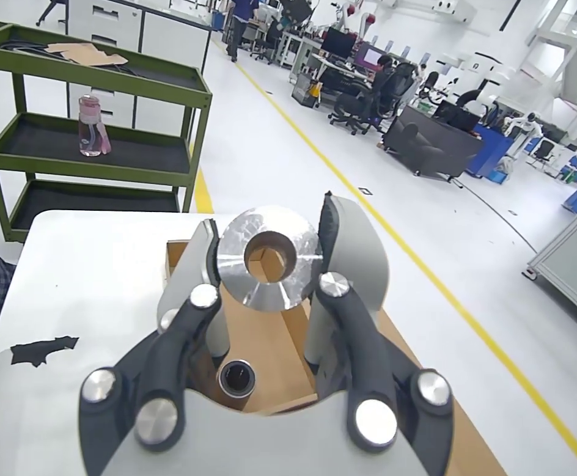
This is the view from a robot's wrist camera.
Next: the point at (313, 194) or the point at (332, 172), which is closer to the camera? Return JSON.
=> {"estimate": "point at (313, 194)"}
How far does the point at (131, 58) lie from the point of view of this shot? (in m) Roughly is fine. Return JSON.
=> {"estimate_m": 1.0}
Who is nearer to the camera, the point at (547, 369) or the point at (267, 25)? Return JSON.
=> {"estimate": "point at (547, 369)"}
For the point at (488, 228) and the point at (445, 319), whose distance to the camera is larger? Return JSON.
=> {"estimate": "point at (488, 228)"}
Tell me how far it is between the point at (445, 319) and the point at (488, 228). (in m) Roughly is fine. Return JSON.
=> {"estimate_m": 1.6}
